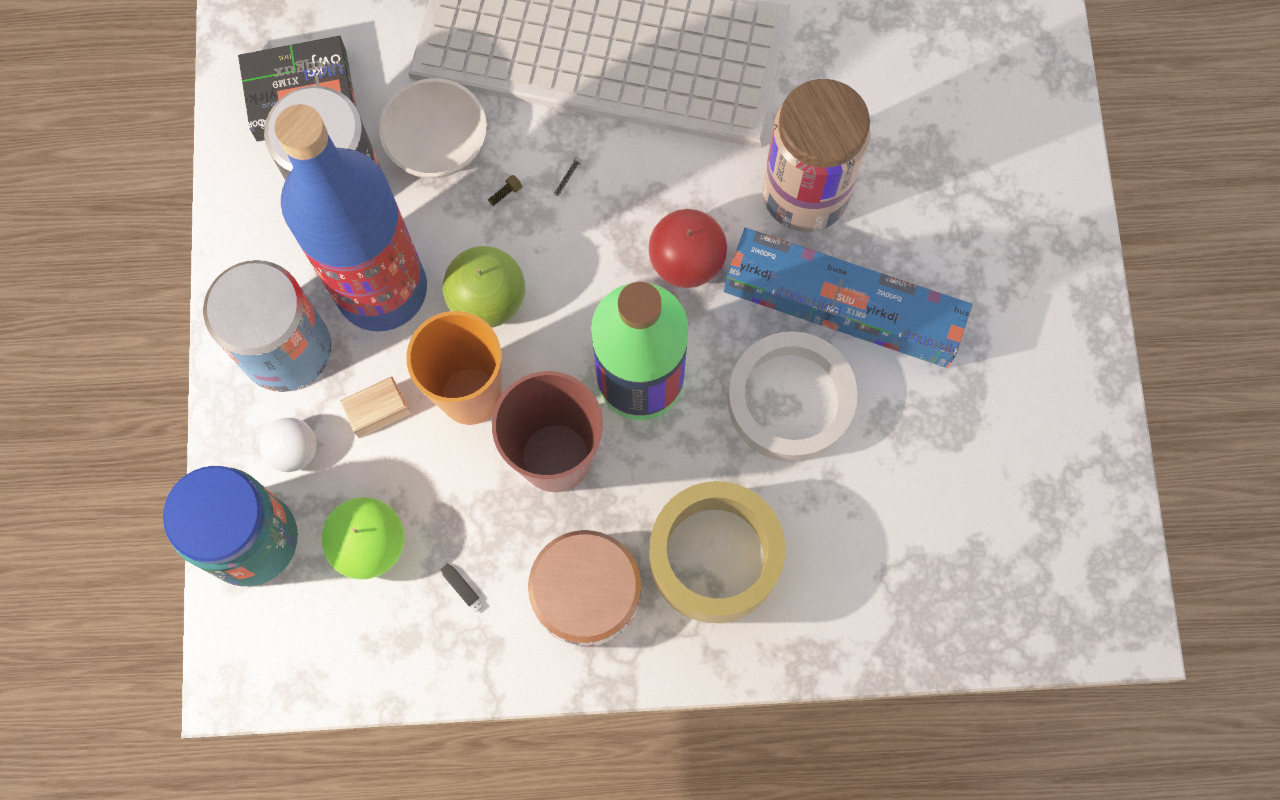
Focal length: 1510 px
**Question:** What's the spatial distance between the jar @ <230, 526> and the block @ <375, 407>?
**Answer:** 0.163 meters

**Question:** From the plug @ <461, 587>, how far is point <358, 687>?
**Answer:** 0.107 meters

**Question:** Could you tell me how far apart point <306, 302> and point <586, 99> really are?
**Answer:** 0.300 meters

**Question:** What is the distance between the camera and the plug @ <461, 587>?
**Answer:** 1.157 meters

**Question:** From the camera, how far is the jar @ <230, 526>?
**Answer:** 1.063 meters

